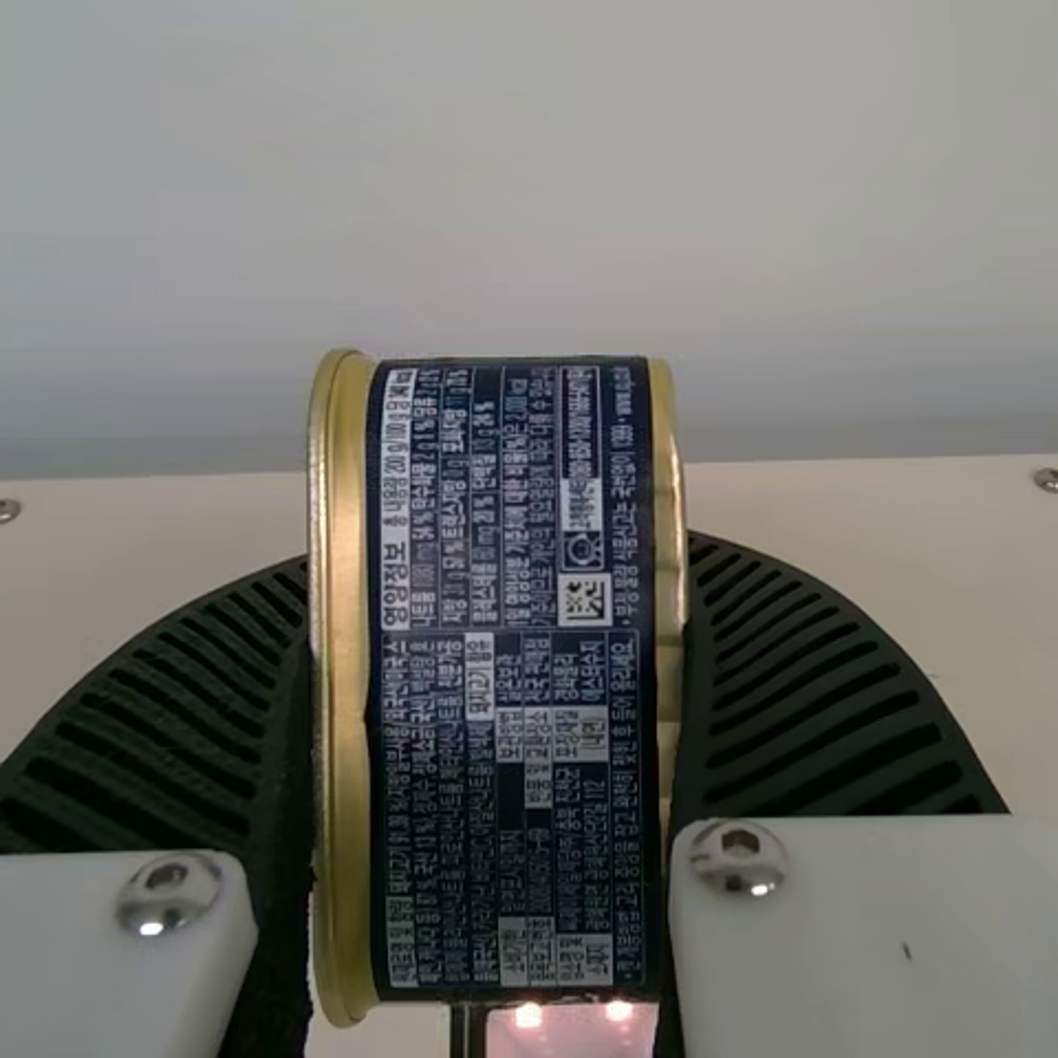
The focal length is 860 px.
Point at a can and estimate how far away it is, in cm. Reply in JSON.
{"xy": [512, 686], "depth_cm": 10.1}
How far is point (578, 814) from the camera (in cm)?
10.0
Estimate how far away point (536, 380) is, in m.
0.10
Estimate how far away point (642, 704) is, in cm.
10.1
